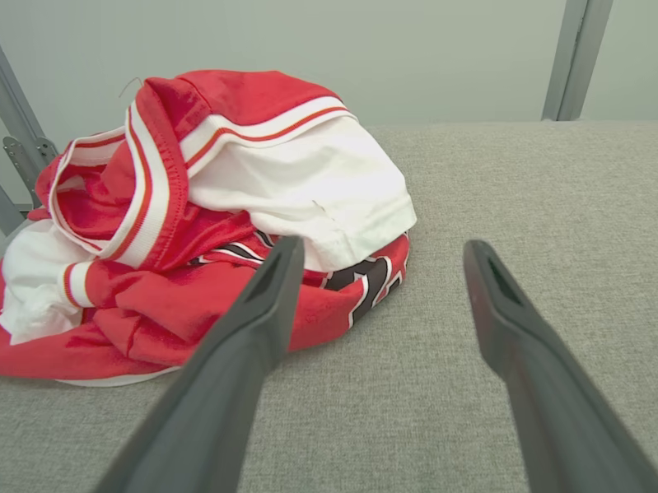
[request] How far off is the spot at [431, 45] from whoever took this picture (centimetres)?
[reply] 62.3 centimetres
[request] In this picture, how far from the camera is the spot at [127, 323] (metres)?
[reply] 0.191 metres
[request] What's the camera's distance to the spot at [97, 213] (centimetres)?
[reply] 25.3 centimetres
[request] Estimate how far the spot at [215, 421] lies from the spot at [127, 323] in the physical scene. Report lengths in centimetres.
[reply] 14.4 centimetres
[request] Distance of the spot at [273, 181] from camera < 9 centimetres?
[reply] No
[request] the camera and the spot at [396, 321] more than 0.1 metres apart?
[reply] Yes
